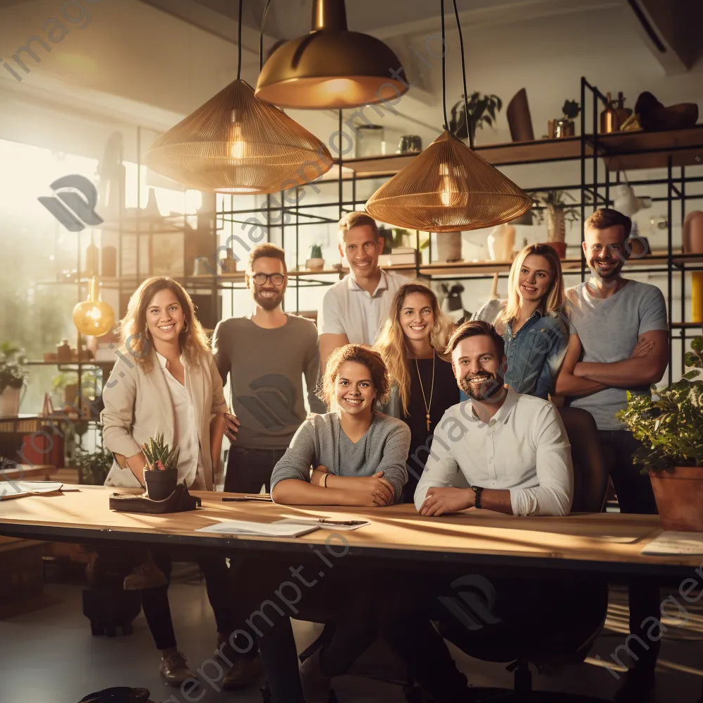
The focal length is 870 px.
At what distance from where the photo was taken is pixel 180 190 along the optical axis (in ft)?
24.9

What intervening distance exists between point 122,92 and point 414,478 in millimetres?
4348

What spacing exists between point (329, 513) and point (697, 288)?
13.3 feet

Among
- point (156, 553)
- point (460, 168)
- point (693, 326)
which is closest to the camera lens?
point (460, 168)

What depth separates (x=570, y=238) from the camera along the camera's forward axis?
7.86 meters

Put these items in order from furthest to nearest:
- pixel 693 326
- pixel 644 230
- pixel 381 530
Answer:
pixel 644 230, pixel 693 326, pixel 381 530

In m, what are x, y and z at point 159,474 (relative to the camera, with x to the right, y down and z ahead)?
(-0.58, 0.37, 2.63)

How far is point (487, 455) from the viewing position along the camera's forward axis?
264 cm

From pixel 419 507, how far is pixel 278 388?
51.7 inches

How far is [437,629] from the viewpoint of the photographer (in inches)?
111

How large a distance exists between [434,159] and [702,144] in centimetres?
297

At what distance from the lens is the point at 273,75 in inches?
98.0

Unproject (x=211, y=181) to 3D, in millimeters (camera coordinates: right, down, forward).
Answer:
(-473, -573, 2942)

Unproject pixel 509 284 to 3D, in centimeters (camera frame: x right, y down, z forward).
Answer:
(61, -26, 336)

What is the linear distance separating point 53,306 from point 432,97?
3.57 metres

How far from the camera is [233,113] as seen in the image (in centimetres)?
265

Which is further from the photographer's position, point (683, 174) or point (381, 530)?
point (683, 174)

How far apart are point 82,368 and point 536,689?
14.8 feet

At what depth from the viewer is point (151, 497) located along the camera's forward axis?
2.65 metres

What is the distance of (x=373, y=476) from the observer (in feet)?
9.15

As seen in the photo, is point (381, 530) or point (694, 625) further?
point (694, 625)

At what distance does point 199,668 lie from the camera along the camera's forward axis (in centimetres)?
352

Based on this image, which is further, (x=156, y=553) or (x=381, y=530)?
(x=156, y=553)
